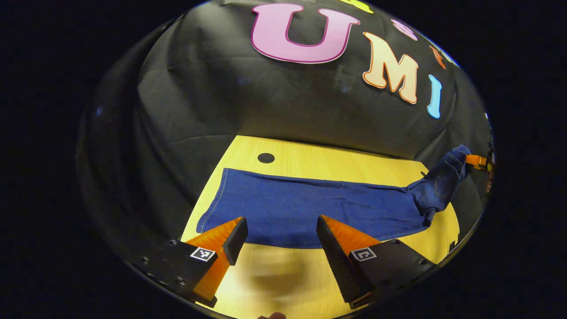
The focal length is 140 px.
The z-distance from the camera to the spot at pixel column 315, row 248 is 20.7 centimetres.
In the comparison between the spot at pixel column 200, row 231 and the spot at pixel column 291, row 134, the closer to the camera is the spot at pixel column 200, row 231.
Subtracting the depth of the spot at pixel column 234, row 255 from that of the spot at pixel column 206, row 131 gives 38.9 centimetres.
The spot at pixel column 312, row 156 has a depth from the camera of 45.6 centimetres.
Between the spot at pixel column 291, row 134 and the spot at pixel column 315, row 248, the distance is 40.4 centimetres.
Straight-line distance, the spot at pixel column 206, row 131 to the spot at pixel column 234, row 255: 51.5 centimetres.
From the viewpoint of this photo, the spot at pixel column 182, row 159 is 53.2 centimetres away.
